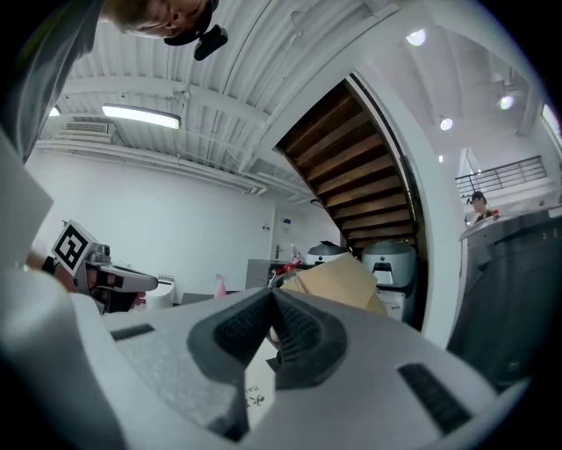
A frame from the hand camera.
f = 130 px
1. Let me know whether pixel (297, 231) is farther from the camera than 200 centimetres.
Yes.
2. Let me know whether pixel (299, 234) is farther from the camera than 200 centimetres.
Yes.
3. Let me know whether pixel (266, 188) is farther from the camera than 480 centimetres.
No.
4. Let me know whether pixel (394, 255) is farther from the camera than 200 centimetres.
No.
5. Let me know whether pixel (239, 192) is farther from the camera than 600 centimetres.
No.
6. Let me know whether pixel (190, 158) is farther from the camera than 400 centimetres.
No.
